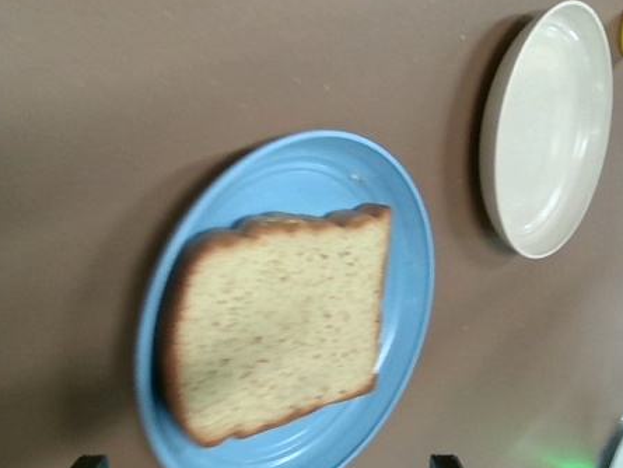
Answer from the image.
closer to viewer point (478,355) vs the blue plate located at (398,220)	blue plate located at (398,220)
viewer distance to the beige plate located at (545,131) (cm)	45.4
distance the blue plate located at (398,220) to the beige plate located at (545,131) (cm)	20.8
camera depth of point (438,121) (cm)	36.5
point (255,88)–point (518,301) distance (cm)	34.8
point (74,233) distance from lens (cm)	21.3
depth reading for point (6,58) (cm)	18.8
depth order point (518,301) vs point (255,88) - farther	point (518,301)
